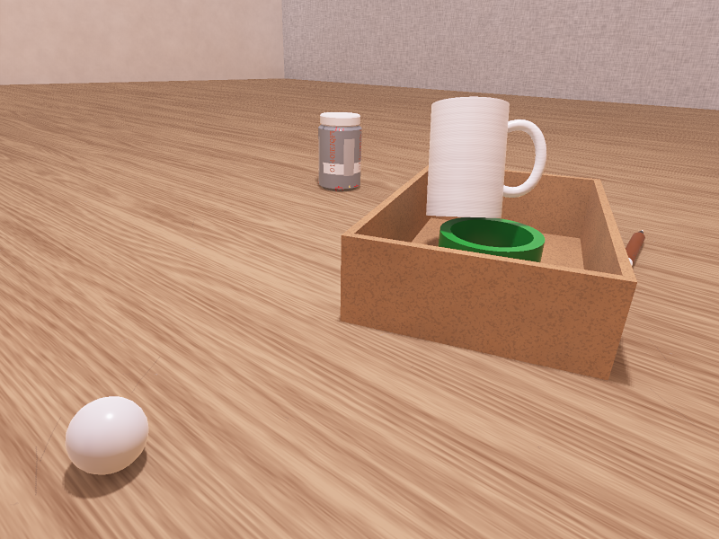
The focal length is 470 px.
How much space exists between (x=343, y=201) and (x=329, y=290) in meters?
0.29

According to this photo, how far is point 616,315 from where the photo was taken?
0.31m

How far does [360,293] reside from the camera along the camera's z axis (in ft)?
1.22

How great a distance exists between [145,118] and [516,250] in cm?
144.1

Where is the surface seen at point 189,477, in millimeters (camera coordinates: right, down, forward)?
(-87, 106, 242)

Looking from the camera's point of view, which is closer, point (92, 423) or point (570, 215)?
point (92, 423)

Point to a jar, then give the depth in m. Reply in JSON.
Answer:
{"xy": [340, 151], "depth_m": 0.724}

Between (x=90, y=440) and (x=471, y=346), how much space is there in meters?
0.25

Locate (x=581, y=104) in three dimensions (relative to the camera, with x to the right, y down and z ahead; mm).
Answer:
(1131, -839, 2409)

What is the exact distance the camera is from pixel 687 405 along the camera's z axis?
0.30 metres

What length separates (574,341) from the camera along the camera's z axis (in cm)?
32.4

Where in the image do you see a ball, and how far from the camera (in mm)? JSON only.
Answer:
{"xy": [107, 435], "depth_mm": 226}

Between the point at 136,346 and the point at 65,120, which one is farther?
the point at 65,120

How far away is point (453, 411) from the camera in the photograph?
11.52 inches

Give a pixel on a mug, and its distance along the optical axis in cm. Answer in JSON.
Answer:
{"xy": [474, 157], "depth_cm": 42.0}

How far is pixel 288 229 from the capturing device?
58.7cm

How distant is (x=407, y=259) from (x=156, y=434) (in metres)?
0.20

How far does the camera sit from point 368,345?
1.172 ft

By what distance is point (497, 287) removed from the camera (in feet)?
1.08

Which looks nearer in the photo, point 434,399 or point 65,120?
point 434,399
